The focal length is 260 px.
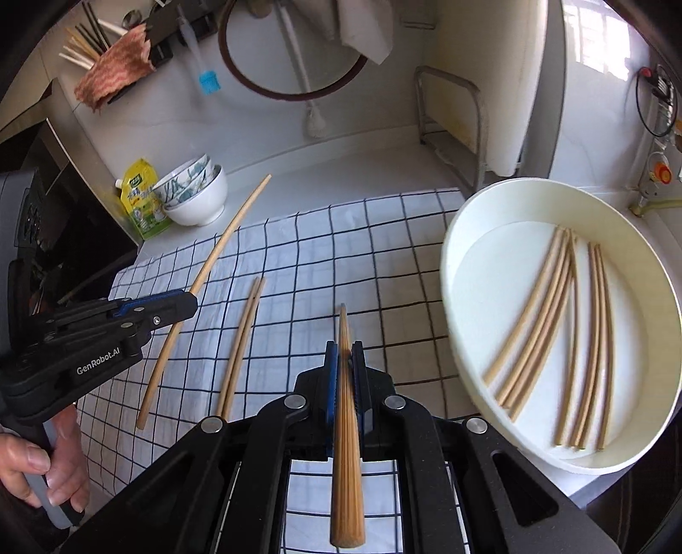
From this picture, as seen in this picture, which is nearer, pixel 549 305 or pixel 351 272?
pixel 549 305

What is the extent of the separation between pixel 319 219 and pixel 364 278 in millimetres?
107

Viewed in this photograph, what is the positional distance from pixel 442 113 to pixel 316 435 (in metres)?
0.44

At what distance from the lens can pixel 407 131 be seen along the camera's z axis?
0.43 meters

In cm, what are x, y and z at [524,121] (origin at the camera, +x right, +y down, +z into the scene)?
(18.6, -17.3, 17.6)

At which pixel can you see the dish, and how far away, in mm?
[451,238], 190 mm

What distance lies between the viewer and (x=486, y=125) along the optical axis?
0.719 feet

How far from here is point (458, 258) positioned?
9.26 inches

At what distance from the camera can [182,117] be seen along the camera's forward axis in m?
0.34

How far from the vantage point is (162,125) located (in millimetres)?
343

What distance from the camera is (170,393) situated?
0.836 ft

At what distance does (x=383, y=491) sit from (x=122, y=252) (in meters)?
0.70

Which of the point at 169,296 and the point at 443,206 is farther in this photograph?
the point at 443,206

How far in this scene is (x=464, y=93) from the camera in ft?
0.73

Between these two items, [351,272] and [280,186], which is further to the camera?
[280,186]

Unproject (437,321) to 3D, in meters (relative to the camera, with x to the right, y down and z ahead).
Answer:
(0.090, 0.030, 0.237)

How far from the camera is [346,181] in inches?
16.15

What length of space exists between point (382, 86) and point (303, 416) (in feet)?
1.61
